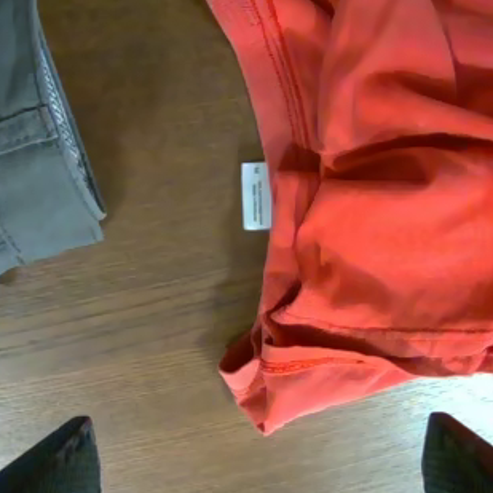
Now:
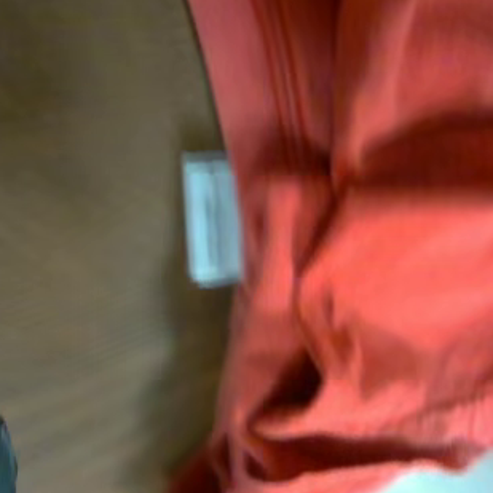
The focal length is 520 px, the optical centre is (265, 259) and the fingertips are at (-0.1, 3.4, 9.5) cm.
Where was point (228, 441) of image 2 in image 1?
[260, 326]
